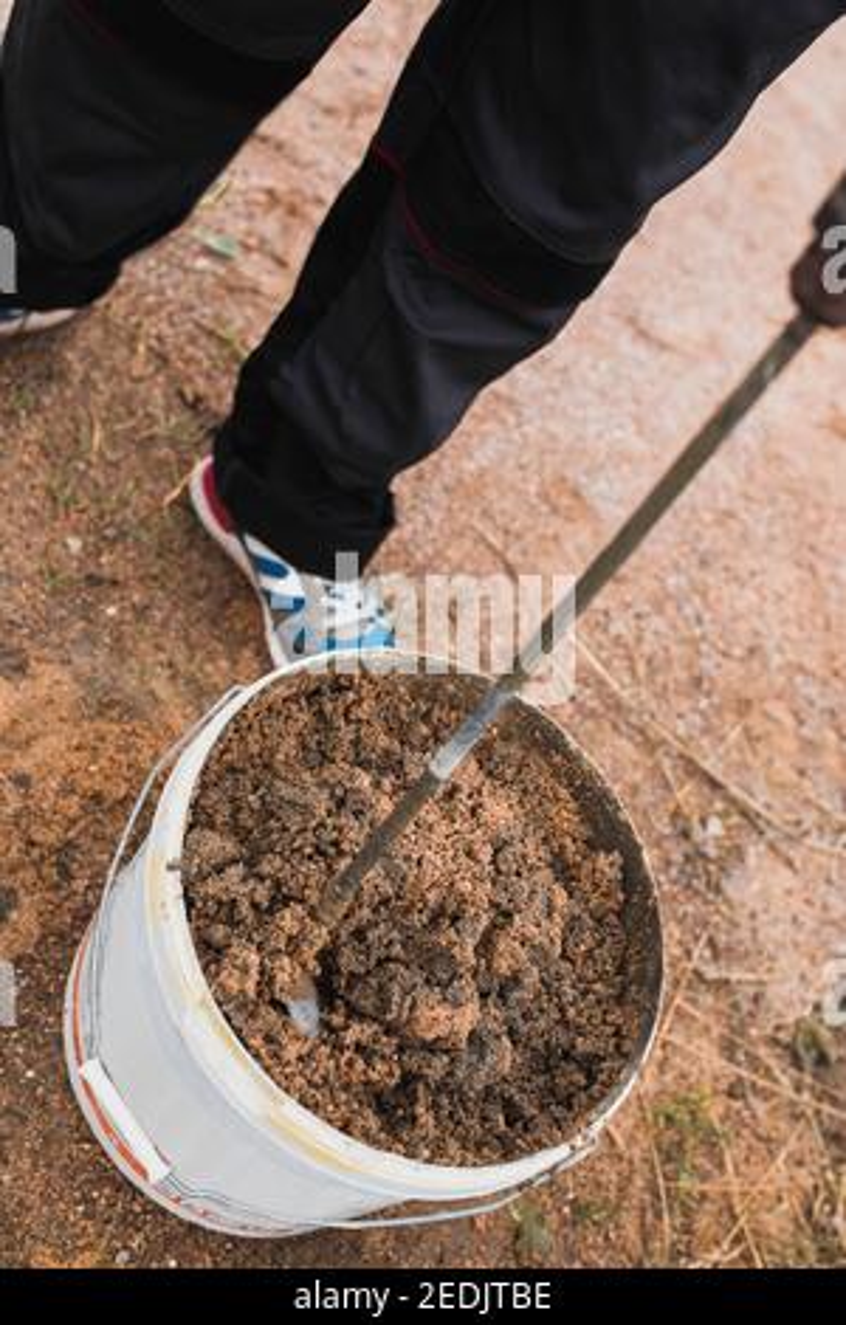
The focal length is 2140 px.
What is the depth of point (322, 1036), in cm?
128.6
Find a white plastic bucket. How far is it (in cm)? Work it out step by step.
Location: (218, 1086)
Edges: (71, 990), (568, 1165)
Apparent span = √((568 - 71)² + (1165 - 990)²) = 527 px
Physical span ≈ 30.8 cm
Distance = focal length · physical span / apparent span = 2140 · 30.8 / 527 = 125.1 cm
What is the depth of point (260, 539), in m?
1.627
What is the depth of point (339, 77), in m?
2.095
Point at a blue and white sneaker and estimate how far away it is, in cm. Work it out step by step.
Location: (294, 590)
Edges: (190, 491), (362, 649)
Apparent span = √((362 - 190)² + (649 - 491)²) = 234 px
Physical span ≈ 18.1 cm
Distance = focal length · physical span / apparent span = 2140 · 18.1 / 234 = 165.5 cm
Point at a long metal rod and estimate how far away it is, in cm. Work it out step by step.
Location: (568, 607)
Edges: (325, 917), (810, 319)
Apparent span = √((810 - 325)² + (917 - 319)²) = 770 px
Physical span ≈ 40.1 cm
Distance = focal length · physical span / apparent span = 2140 · 40.1 / 770 = 111.4 cm
